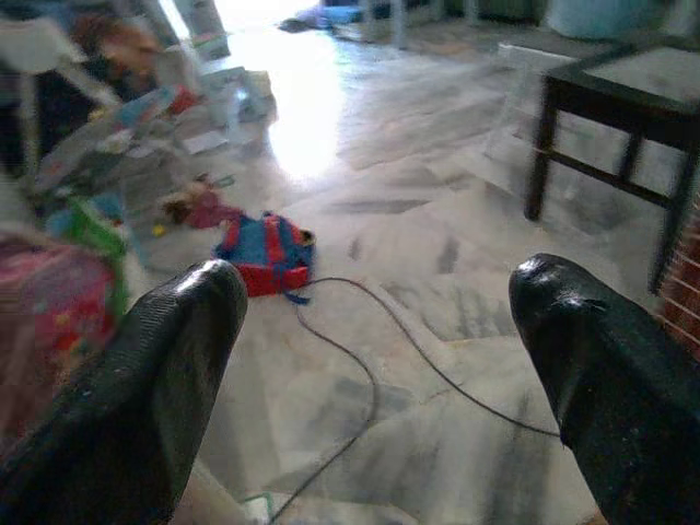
Please report the distance between the lens and the surface at (434, 334). [metres] Number only.
0.980

how far apart the surface at (296, 314) and the surface at (172, 357)
[metres] Number only.
1.034

Relative to the camera, is the surface at (337, 462) nearer than the surface at (164, 350)?
No

